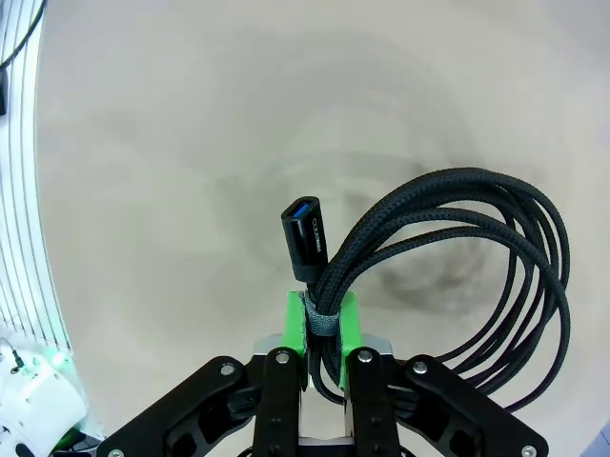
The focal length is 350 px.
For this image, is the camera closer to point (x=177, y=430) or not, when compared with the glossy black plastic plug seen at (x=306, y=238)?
Yep
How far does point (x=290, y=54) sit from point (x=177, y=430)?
Roughly 17.1 centimeters
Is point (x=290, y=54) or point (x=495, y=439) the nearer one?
Point (x=495, y=439)
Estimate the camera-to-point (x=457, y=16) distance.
Roughly 14.6 centimeters
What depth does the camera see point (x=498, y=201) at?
Roughly 13.8 centimeters
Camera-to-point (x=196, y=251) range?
Roughly 20.4 centimeters
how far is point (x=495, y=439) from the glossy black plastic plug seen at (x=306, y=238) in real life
Roughly 9.2 centimeters
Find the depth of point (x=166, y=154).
Roughly 18.5 centimeters
